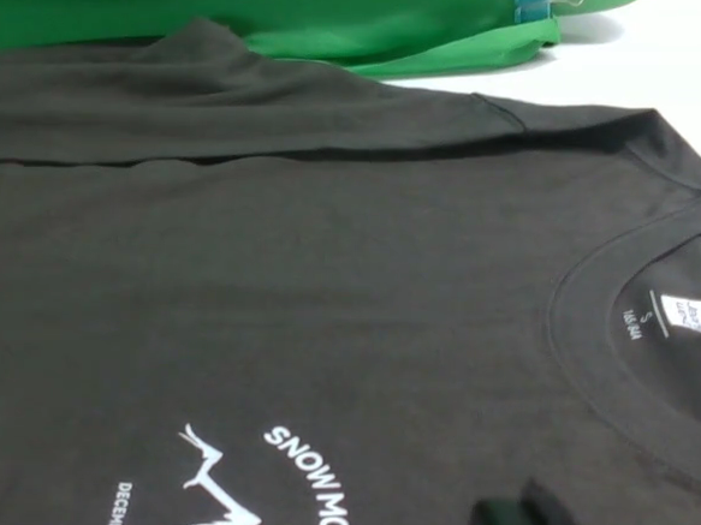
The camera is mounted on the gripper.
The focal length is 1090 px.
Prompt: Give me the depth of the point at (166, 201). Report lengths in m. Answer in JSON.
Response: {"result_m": 0.52}

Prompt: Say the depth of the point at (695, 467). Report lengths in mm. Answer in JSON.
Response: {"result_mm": 375}

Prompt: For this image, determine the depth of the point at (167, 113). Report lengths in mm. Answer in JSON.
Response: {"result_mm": 587}

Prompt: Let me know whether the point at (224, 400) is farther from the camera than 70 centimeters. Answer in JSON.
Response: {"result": false}

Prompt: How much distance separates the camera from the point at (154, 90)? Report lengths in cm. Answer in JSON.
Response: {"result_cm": 62}

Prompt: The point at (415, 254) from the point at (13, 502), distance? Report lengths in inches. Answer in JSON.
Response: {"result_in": 8}

